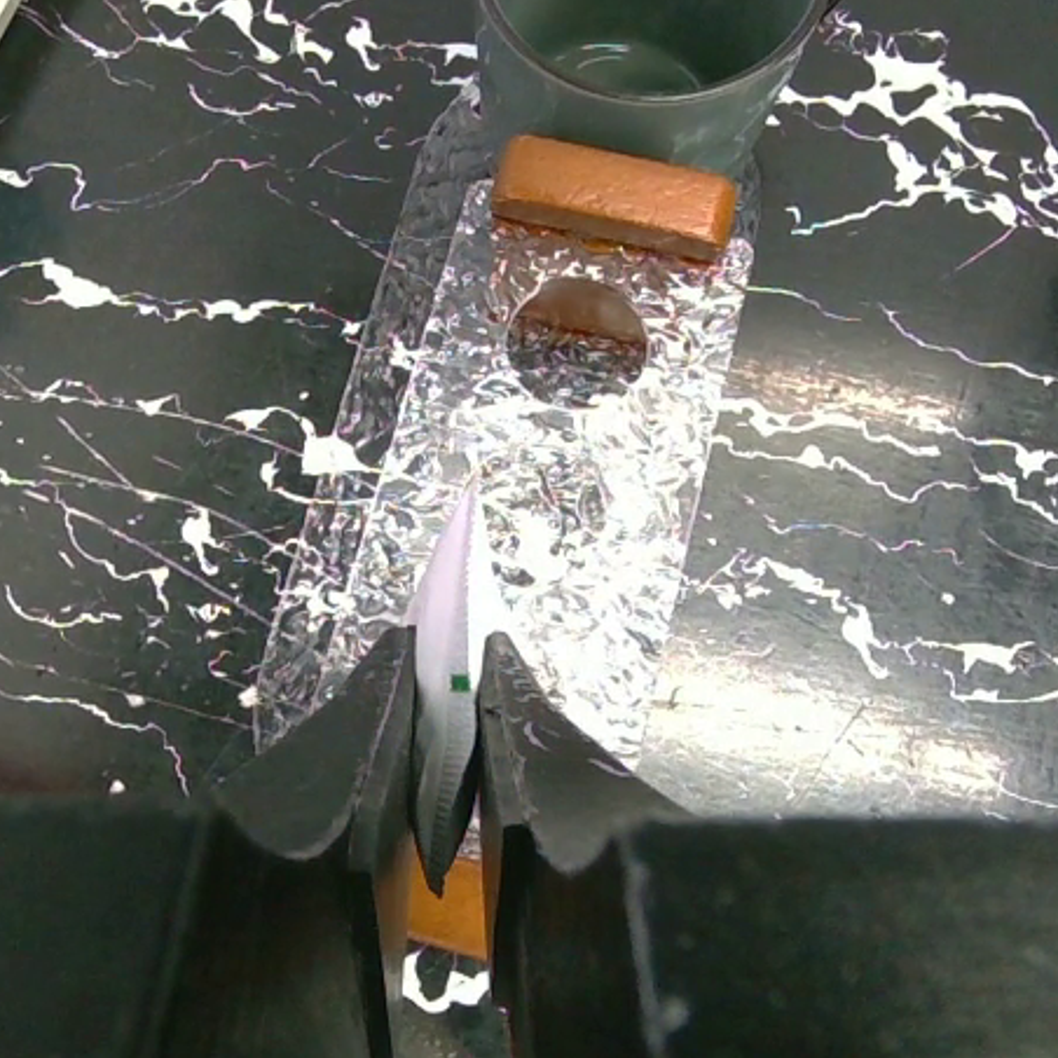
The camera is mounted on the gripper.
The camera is 0.285m above the work surface.
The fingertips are 0.136m off the work surface.
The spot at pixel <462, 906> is 0.087m above the work surface.
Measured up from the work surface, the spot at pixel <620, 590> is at 0.066m.
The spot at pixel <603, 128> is 0.082m above the work surface.
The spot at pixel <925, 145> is 0.000m above the work surface.
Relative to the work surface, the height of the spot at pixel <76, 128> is 0.000m.
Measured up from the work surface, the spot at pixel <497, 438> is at 0.069m.
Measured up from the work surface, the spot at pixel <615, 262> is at 0.069m.
